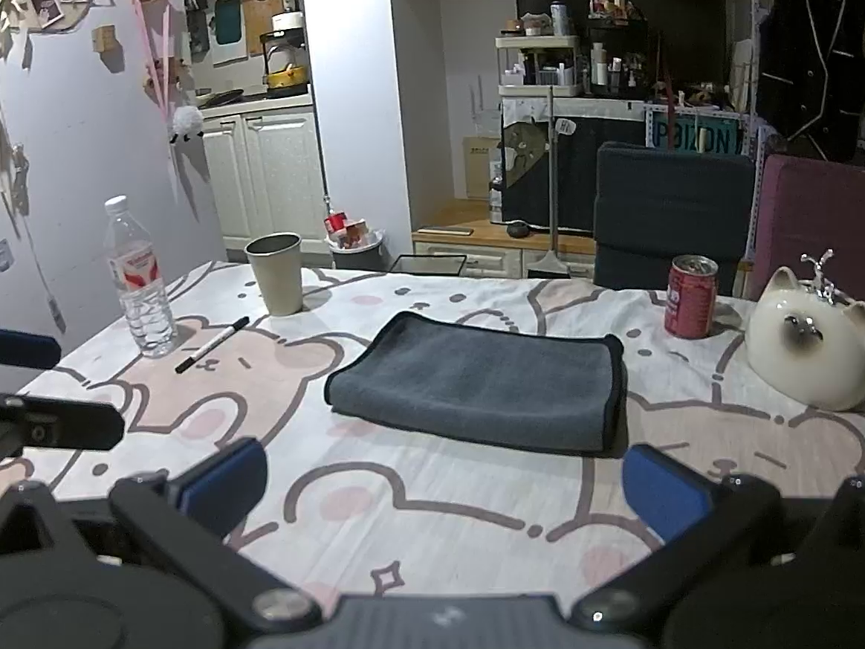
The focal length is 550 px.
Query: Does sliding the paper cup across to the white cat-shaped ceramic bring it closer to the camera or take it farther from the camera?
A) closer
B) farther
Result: A
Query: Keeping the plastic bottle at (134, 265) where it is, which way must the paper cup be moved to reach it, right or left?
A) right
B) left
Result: B
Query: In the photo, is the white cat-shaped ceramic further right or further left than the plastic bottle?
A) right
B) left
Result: A
